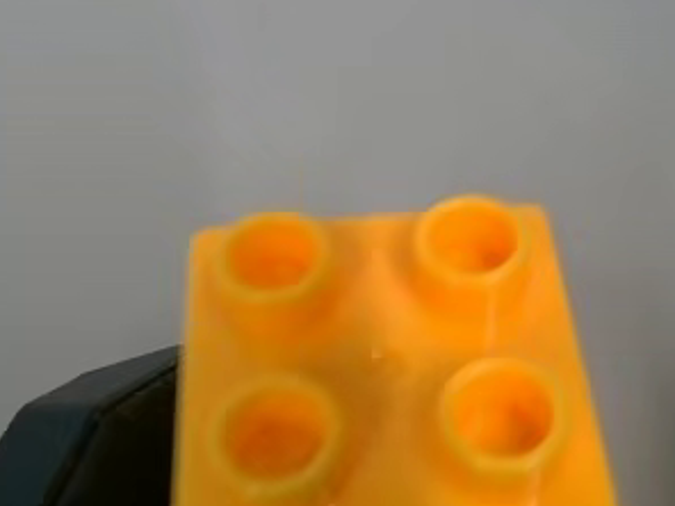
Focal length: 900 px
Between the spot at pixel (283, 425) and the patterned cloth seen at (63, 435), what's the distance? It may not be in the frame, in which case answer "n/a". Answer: n/a
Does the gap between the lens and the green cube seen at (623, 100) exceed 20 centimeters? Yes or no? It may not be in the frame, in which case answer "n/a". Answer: n/a
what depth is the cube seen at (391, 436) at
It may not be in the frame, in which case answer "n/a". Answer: About 7.2 centimeters.
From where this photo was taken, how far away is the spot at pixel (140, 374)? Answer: About 8.7 centimeters.
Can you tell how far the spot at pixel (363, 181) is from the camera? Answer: About 13.2 centimeters.
